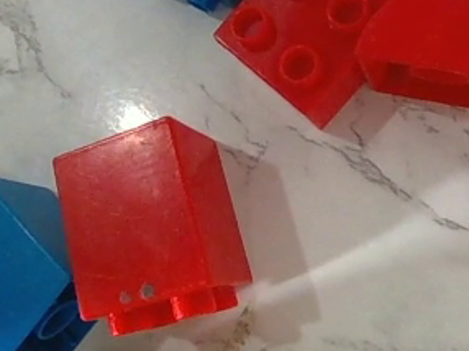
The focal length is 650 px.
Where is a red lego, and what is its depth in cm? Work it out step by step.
Location: (148, 220)
Edge pixels: (123, 133), (173, 321)
Span in pixels = √((173 - 123)² + (321 - 133)²) = 195 px
True span ≈ 4.3 cm
Distance = focal length · true span / span in pixels = 650 · 4.3 / 195 = 14.3 cm
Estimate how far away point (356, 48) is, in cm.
13.1
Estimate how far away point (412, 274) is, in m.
0.146
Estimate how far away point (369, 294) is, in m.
0.149
